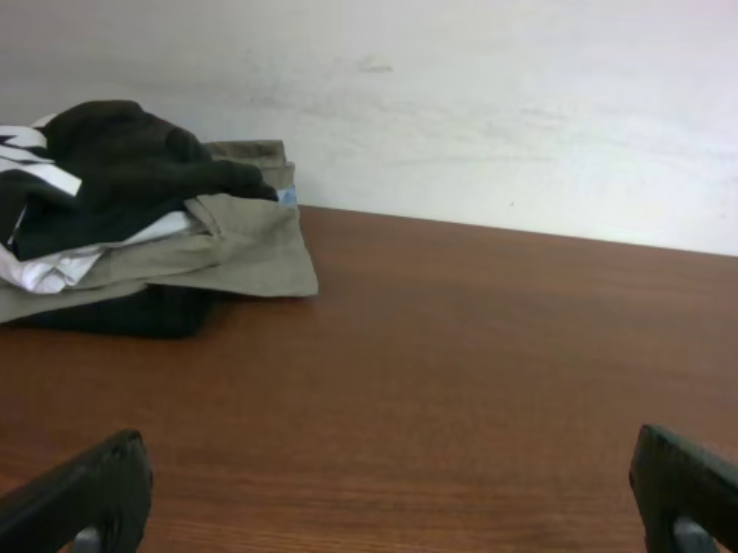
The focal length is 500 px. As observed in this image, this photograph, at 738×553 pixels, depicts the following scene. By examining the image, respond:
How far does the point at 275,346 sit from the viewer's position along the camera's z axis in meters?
0.387

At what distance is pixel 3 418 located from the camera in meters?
0.307

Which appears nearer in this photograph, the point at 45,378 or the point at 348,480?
the point at 348,480

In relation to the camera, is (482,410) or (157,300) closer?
(482,410)

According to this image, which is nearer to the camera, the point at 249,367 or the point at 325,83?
the point at 249,367

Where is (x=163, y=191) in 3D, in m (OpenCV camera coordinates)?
(-0.160, -0.067, 0.398)

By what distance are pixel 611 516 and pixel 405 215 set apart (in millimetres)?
427

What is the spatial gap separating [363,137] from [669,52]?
347 millimetres

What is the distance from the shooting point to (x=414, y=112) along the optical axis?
1.880 feet

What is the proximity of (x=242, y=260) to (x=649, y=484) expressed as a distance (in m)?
0.380

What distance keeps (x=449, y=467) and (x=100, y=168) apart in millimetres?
345

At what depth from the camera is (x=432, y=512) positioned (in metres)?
0.273

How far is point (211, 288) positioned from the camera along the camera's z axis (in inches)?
15.83

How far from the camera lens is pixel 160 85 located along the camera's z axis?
1.915 ft

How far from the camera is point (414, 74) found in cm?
55.3

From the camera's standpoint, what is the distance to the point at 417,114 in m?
0.574

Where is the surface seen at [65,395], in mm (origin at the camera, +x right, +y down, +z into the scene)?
(-193, 76, 326)
